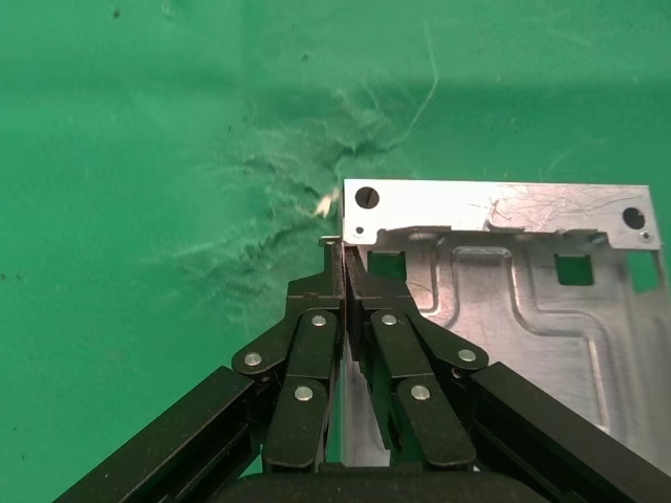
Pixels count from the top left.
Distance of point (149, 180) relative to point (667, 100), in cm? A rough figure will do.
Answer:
22 cm
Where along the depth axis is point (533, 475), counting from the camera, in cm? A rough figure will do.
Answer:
8 cm
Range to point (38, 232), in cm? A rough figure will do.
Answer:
18 cm
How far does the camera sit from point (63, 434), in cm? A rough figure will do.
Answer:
17 cm
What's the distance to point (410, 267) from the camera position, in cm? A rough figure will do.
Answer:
17 cm
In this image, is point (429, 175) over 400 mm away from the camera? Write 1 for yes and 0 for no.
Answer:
0
